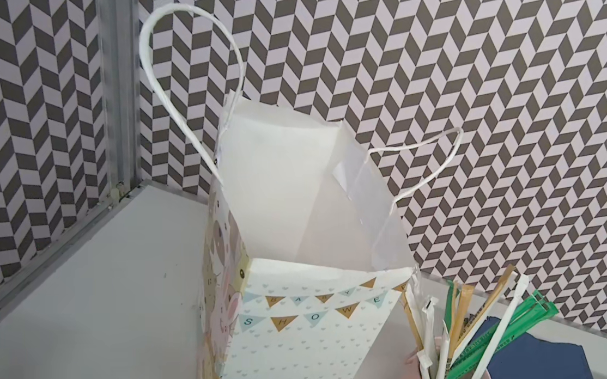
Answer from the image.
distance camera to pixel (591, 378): 43.9 centimeters
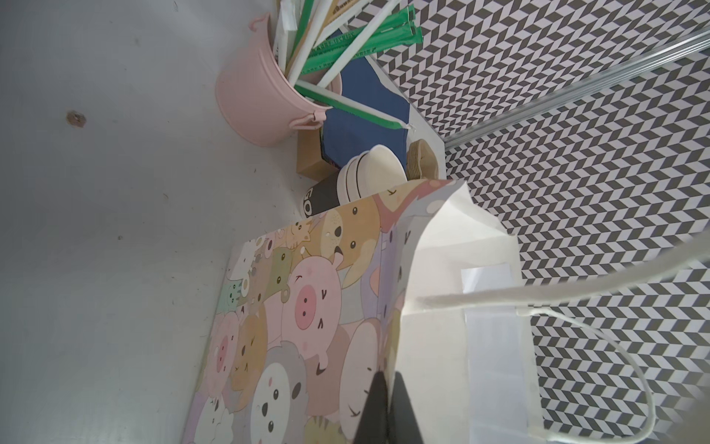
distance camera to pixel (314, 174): 37.9 centimeters
